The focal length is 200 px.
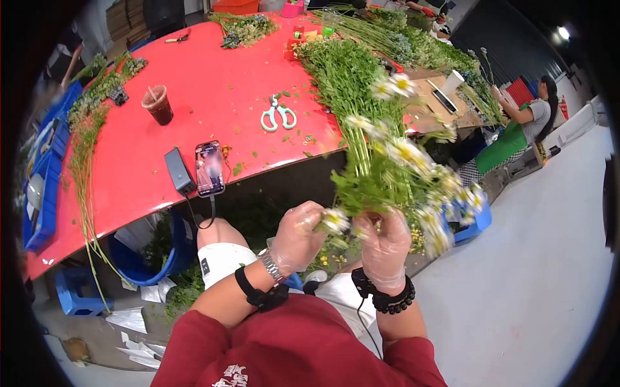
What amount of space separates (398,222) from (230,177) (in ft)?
1.379

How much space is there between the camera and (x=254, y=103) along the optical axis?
22.20 inches

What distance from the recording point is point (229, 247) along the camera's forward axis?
1.806 feet

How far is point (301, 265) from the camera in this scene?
1.061ft

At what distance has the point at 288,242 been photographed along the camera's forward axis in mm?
320

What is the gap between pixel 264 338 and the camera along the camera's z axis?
10.81 inches

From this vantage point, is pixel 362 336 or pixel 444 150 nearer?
pixel 362 336

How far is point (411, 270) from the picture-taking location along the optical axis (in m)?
1.338

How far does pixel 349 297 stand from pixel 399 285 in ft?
1.152

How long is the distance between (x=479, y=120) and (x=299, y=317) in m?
1.576

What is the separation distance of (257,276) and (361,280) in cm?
18.9

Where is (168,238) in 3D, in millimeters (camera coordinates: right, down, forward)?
(-713, 176, 752)

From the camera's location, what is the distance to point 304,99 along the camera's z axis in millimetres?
616

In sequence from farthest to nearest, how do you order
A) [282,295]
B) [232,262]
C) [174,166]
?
[232,262], [174,166], [282,295]

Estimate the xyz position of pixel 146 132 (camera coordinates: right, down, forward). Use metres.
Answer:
(-0.574, -0.236, 0.456)

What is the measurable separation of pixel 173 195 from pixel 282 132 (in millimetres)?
360

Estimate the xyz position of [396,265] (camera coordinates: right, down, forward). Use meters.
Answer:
(0.118, 0.093, 0.266)

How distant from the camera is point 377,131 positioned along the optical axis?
57.3 cm

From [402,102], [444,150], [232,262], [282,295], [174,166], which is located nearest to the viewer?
[282,295]

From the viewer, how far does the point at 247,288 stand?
0.308 m

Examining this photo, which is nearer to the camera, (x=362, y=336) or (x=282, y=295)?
(x=282, y=295)

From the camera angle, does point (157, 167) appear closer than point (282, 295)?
No

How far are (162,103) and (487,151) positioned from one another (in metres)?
2.268
